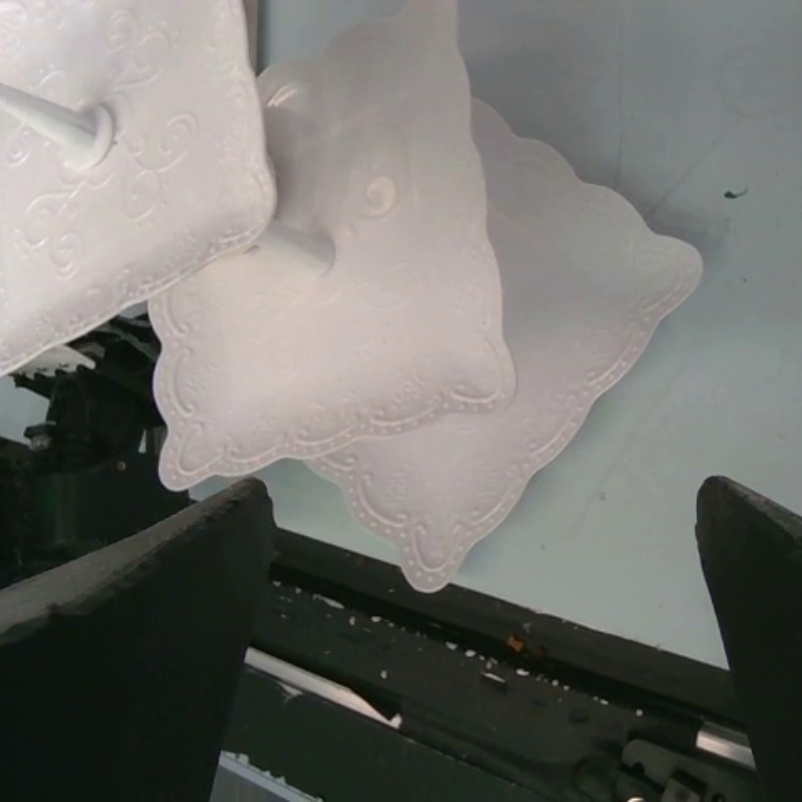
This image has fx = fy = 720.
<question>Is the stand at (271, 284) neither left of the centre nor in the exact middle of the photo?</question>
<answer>No.</answer>
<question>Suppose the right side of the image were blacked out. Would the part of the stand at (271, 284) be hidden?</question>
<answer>No.</answer>
